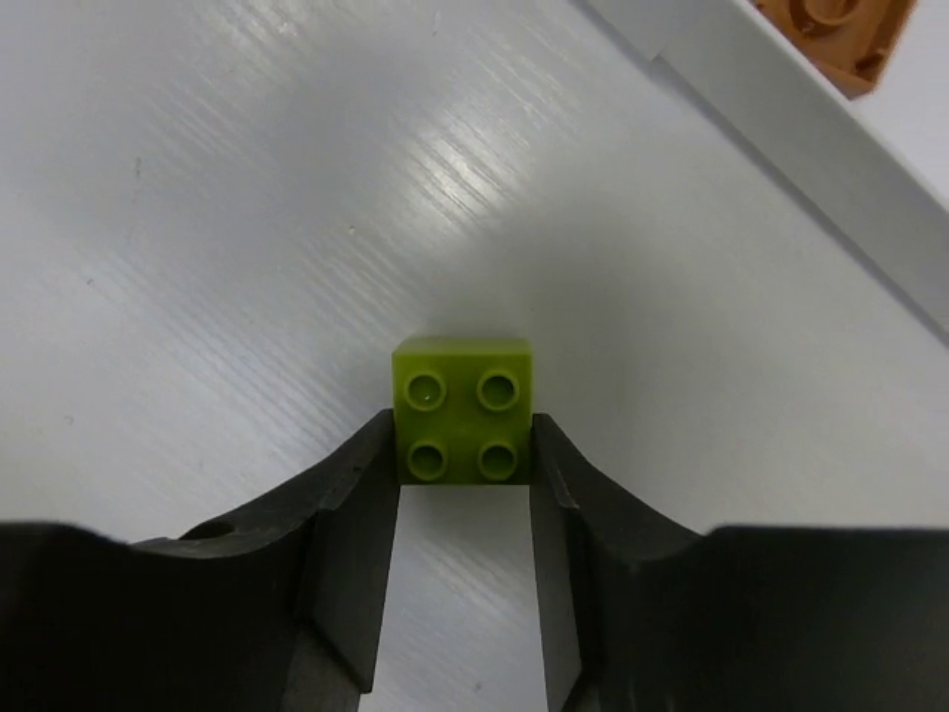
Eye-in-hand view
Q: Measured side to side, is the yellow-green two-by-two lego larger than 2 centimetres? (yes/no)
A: Yes.
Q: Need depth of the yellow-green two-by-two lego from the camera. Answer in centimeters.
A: 13.3 centimetres.
